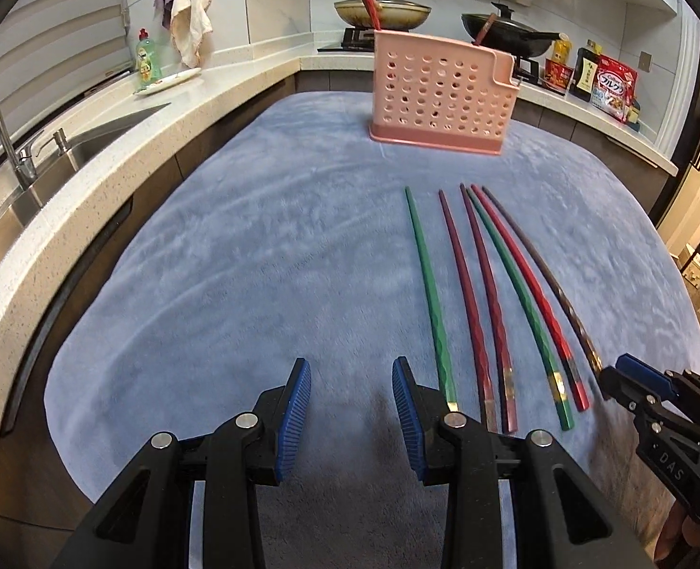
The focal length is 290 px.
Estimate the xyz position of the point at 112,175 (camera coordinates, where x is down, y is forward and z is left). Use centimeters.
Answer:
(-11.4, 21.5, 24.6)

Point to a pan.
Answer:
(383,12)

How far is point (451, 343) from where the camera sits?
17.2 cm

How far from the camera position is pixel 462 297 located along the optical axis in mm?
194

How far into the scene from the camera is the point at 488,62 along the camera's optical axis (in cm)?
23.6

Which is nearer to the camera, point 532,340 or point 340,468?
point 340,468

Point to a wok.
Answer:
[507, 31]

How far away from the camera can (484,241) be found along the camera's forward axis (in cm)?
22.9

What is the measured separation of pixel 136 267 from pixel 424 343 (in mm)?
236

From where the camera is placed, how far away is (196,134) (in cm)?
33.6

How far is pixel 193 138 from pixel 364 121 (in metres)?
0.25

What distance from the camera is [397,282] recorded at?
0.20m

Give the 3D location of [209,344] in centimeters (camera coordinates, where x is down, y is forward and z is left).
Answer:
(3.7, 16.7, 8.8)

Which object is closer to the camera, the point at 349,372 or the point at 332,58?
the point at 349,372

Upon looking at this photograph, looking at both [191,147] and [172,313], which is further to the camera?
[191,147]

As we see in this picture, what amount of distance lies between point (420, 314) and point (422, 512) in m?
0.12

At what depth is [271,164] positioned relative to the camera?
29.7cm

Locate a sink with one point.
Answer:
(87, 140)

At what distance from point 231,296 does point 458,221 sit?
196 millimetres

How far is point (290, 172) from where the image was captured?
0.938 feet

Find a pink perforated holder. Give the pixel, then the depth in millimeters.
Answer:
[440, 97], 281 millimeters
